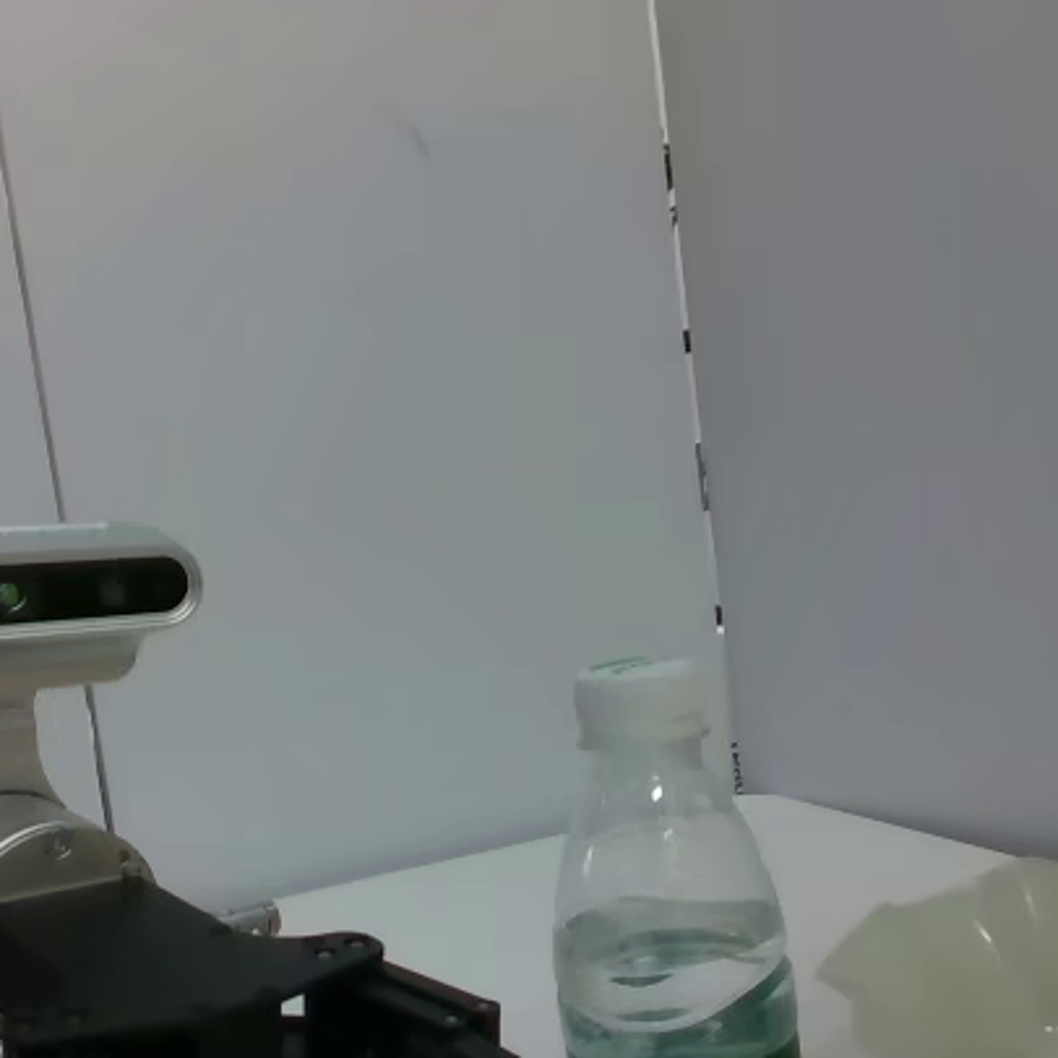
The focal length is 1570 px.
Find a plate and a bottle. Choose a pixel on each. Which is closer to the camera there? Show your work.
Plate: pixel (1009, 1001), depth ≈ 55.4 cm
Bottle: pixel (684, 994), depth ≈ 38.1 cm
Comparison: 38.1 < 55.4
Closer to the camera: bottle
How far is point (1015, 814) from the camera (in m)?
0.83
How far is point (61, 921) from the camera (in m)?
0.40
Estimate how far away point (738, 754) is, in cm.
104.2
